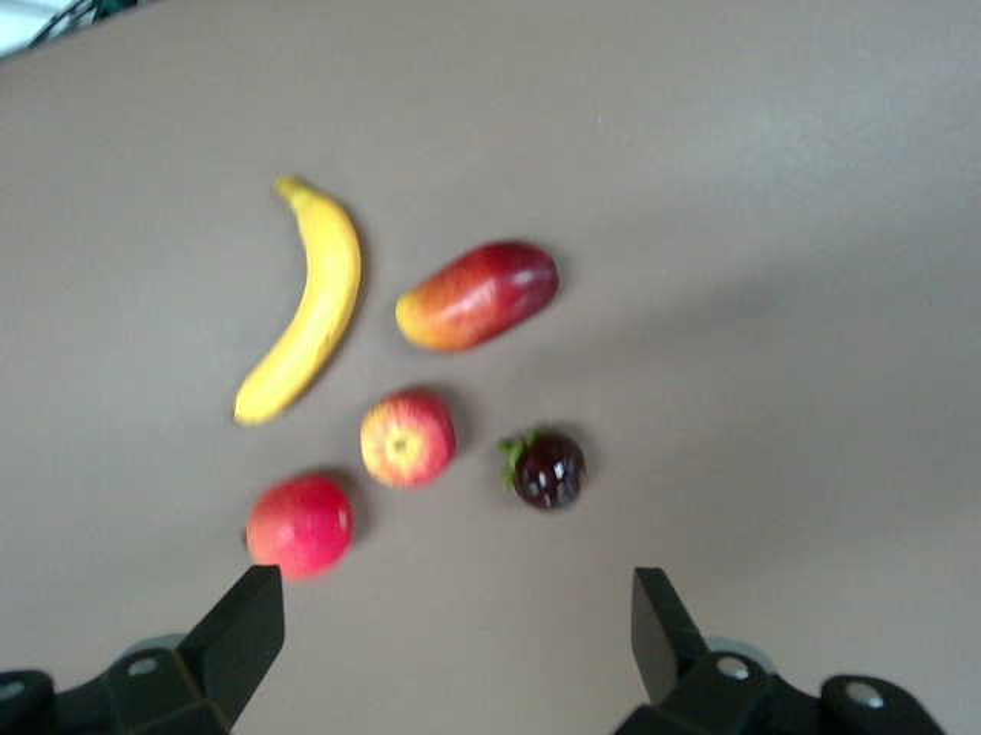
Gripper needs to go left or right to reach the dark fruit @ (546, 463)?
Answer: Right
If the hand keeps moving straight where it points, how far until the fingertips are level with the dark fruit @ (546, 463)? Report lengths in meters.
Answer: Roughly 0.276 m
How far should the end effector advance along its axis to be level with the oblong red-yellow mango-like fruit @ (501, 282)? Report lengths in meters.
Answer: Roughly 0.257 m
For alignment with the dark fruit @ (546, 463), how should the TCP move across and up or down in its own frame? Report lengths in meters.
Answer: Right: 0.048 m; down: 0.028 m
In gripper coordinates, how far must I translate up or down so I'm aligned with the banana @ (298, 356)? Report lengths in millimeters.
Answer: Up: 51 mm
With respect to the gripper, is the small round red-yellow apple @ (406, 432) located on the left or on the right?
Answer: Left
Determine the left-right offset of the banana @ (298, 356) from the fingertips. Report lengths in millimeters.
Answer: Left: 138 mm
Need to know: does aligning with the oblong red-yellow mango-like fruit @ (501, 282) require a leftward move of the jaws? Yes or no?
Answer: No
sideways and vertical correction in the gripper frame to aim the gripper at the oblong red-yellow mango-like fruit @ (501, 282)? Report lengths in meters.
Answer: Right: 0.014 m; up: 0.103 m
